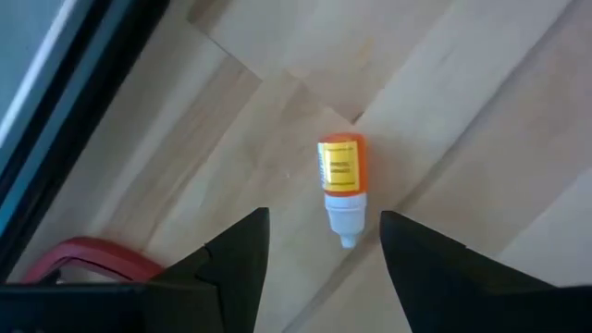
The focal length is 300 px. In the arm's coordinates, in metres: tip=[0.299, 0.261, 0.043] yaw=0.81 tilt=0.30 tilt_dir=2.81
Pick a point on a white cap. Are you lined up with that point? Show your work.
White cap: pixel (346, 207)
Where the gripper would land: (328, 211)
Gap right in the image ≈ 0.007 m
Gap up in the image ≈ 0.001 m
Image right, in the arm's axes = (cos(yaw), sin(yaw)) = (cos(0.81), sin(0.81)) = (0.689, 0.724)
Image up, in the arm's axes = (-sin(yaw), cos(yaw)) = (-0.724, 0.689)
Move = gap right * image right + gap up * image up = 0.007 * (0.689, 0.724) + 0.001 * (-0.724, 0.689) = (0.004, 0.006) m
New position = tip + move = (0.299, 0.261) + (0.004, 0.006) = (0.303, 0.267) m
Length of the move = sqrt(0.004^2 + 0.006^2) = 0.007 m
Lined up (within 0.02 m)? 0.007 < 0.02, so yes
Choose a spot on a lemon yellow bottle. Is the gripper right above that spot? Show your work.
Lemon yellow bottle: pixel (342, 146)
Where the gripper would land: (328, 211)
Gap right in the image ≈ 0.006 m
Gap up in the image ≈ 0.027 m
Image right, in the arm's axes = (cos(yaw), sin(yaw)) = (cos(0.81), sin(0.81)) = (0.689, 0.724)
Image up, in the arm's axes = (-sin(yaw), cos(yaw)) = (-0.724, 0.689)
Move = gap right * image right + gap up * image up = 0.006 * (0.689, 0.724) + 0.027 * (-0.724, 0.689) = (-0.015, 0.023) m
New position = tip + move = (0.299, 0.261) + (-0.015, 0.023) = (0.284, 0.284) m
Length of the move = sqrt((-0.015)^2 + 0.023^2) = 0.027 m
Lined up (within 0.02 m)? 0.027 >= 0.02, so no
